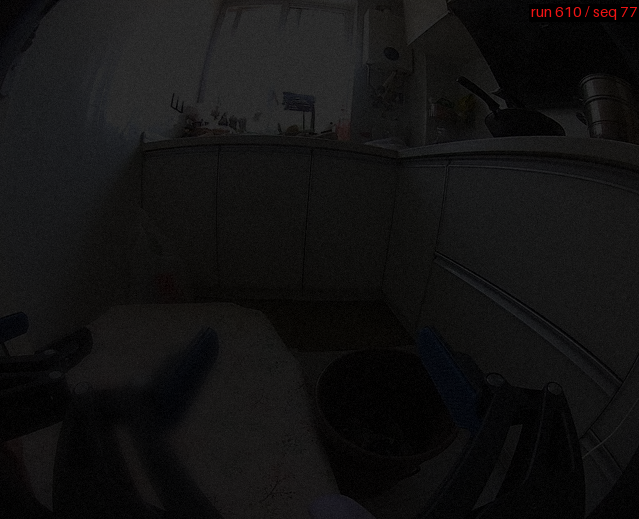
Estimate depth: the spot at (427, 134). Maybe 1.233 m.
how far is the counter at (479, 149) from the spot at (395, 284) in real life Straight line: 0.716 m.
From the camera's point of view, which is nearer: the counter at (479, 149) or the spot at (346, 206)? The counter at (479, 149) is the nearer one.
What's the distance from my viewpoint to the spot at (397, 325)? 1.077 m or so.
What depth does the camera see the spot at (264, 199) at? It's roughly 1.023 m from the lens.
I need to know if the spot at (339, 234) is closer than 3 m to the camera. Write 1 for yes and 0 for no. 1
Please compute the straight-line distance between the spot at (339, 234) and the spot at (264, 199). Around 0.369 m, point to point.
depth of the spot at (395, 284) Close to 1.095 m.
